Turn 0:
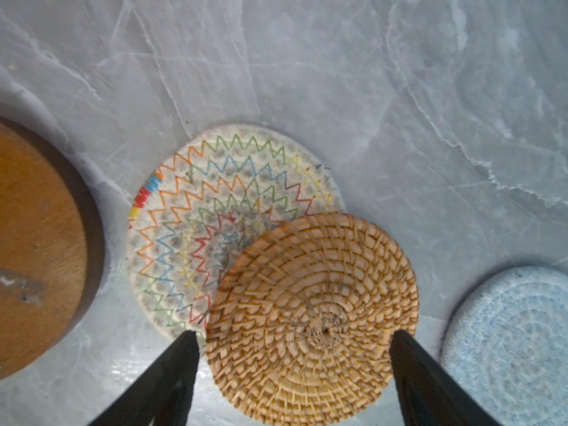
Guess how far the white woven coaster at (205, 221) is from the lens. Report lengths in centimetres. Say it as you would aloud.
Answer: Eleven centimetres.
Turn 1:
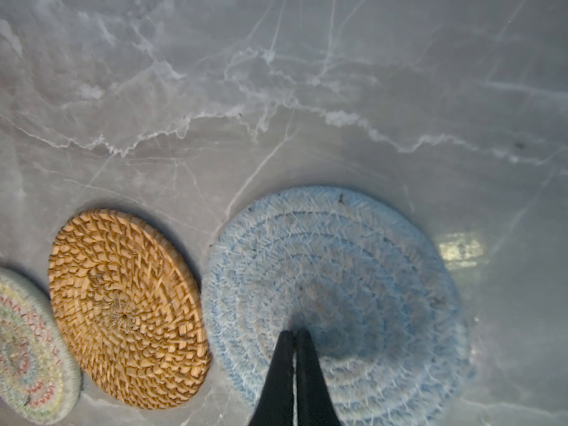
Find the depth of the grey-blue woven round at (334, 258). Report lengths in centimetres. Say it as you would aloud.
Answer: Nine centimetres.
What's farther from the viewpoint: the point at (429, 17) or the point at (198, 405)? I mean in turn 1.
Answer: The point at (198, 405).
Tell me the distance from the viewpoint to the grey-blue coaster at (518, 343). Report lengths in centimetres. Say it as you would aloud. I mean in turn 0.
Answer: Thirteen centimetres.
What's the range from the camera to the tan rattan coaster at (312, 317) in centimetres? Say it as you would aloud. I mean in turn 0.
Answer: Eleven centimetres.
